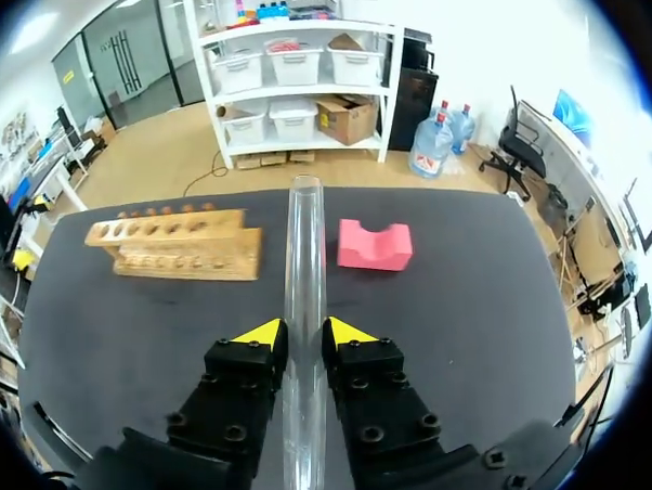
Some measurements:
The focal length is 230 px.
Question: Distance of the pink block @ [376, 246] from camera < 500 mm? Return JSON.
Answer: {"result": true}

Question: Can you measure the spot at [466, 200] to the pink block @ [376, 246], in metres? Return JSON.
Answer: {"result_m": 0.230}

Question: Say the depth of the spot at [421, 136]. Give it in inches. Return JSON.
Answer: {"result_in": 52.4}

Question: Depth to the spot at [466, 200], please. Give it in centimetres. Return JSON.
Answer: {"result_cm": 35.2}

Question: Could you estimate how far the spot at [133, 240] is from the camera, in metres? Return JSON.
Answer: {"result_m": 0.182}

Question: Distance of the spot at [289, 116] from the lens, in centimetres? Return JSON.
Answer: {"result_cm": 125.8}

